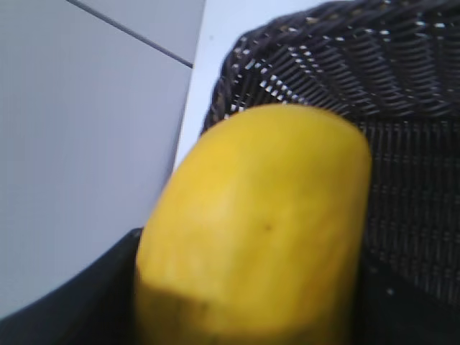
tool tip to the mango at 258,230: 4.6 cm.
